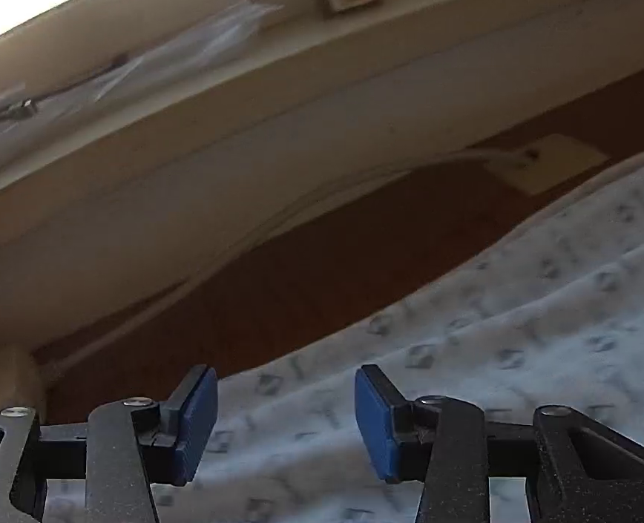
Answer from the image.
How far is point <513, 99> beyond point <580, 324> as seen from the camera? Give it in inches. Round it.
7 inches
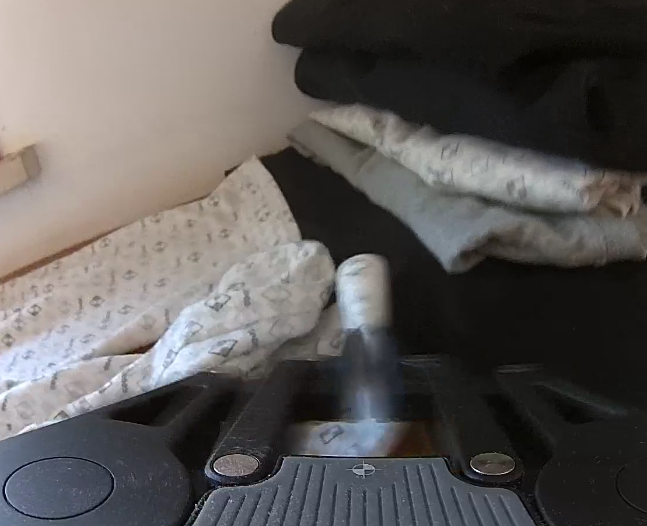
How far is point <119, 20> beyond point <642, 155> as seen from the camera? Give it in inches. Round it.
7 inches
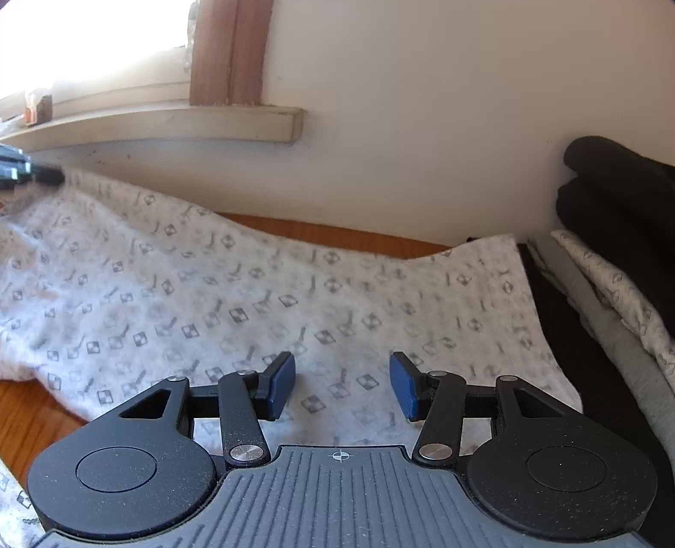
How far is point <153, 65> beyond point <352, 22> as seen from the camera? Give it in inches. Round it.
2 inches
